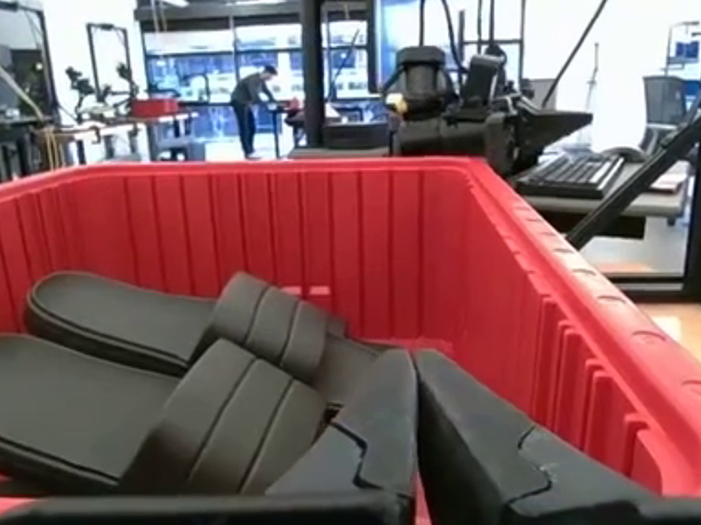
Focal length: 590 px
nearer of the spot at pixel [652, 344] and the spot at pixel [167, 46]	The spot at pixel [652, 344].
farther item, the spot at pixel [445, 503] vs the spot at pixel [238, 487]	The spot at pixel [238, 487].
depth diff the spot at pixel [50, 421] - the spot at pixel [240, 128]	-6.05 metres.
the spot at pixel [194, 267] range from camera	0.65 metres.
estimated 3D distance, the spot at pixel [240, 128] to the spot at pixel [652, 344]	6.50 metres.
